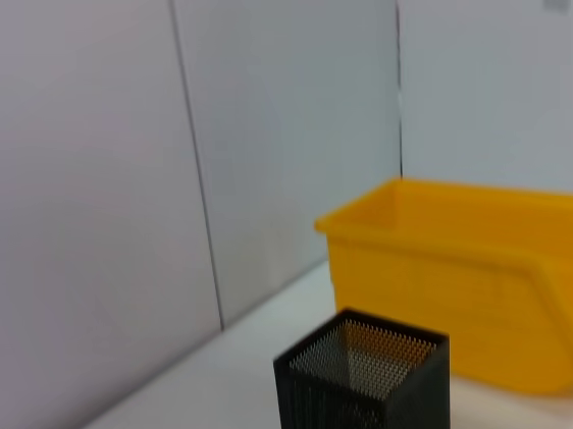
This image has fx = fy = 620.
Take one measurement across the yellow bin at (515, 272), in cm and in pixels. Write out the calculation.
True size ≈ 16.6 cm
Opposite edges: (459, 373), (476, 186)
Size in pixels = √((476 - 459)² + (373 - 186)²) = 188 px
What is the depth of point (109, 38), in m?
0.452
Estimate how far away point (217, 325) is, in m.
0.598
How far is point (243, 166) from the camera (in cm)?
59.4
